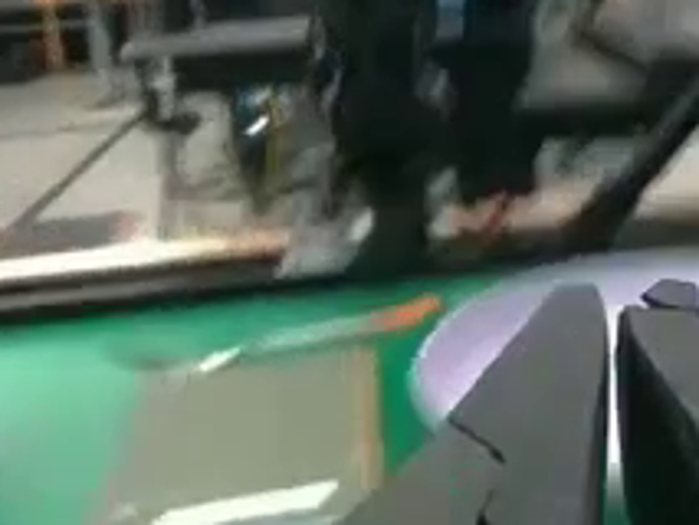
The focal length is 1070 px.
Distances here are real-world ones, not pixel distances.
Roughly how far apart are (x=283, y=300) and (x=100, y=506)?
9.84 inches

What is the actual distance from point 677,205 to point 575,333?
0.755 meters

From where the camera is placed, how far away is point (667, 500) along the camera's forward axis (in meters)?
0.080

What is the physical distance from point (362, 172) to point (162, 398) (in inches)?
8.13

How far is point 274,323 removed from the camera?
0.729m

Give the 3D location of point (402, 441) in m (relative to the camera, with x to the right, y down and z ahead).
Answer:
(0.029, 0.091, 0.559)

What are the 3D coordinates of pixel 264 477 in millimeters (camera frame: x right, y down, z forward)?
(-39, 103, 541)

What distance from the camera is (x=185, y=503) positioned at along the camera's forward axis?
1.738ft

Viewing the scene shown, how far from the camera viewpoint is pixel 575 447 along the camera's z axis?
7.0 cm

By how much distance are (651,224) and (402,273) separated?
0.640ft

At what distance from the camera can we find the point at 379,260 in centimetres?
75.9

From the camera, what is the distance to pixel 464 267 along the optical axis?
2.512ft

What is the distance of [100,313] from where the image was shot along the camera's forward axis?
791mm

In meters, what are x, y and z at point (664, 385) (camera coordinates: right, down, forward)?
(0.024, 0.009, 0.080)

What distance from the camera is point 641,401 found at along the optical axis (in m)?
0.085

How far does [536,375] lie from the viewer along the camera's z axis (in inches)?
3.23

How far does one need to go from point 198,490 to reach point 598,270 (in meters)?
0.283
